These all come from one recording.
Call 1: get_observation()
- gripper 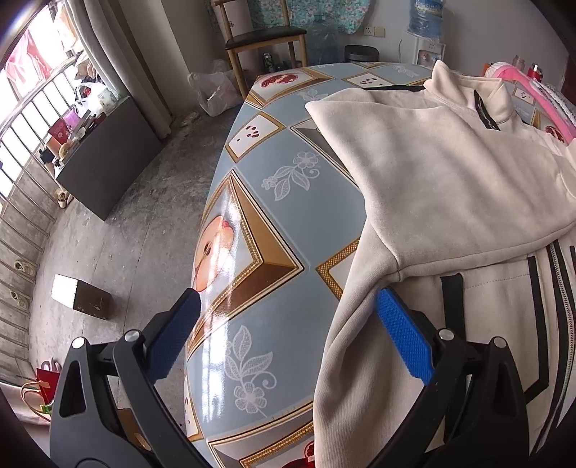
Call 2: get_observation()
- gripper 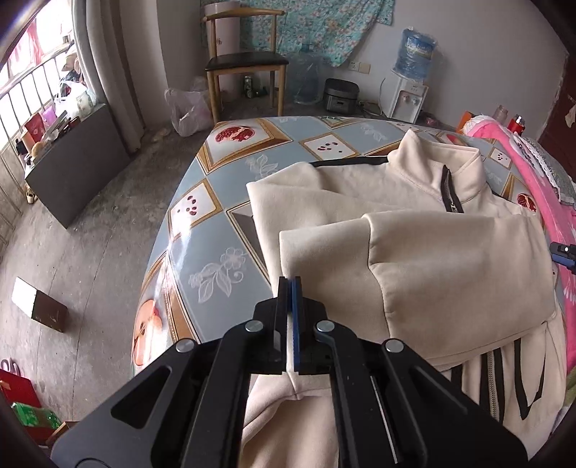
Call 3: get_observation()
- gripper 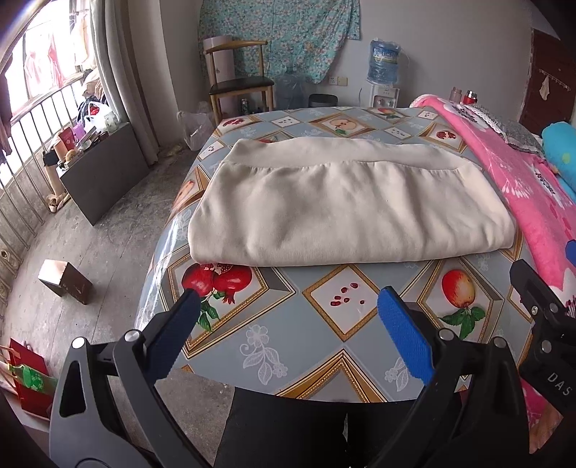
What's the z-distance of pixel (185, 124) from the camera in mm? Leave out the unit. 1302
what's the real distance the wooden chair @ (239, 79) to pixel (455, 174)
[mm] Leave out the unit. 1521
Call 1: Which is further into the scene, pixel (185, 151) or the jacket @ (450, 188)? pixel (185, 151)
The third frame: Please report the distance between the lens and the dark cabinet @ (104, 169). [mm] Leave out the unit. 931
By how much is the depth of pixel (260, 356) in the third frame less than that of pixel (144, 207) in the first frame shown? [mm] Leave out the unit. 691
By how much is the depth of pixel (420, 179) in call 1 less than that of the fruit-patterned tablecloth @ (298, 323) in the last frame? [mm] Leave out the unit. 45
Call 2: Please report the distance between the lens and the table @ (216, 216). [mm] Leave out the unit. 222
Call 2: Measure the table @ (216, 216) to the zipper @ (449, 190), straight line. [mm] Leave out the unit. 311
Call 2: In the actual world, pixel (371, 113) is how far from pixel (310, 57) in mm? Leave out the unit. 610
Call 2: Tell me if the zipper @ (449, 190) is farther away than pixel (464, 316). yes
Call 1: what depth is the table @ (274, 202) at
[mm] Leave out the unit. 177
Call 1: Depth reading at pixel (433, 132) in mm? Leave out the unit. 185
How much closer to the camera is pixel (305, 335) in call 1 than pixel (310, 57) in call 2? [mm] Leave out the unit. 1031
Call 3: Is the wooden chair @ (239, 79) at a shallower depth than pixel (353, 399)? no
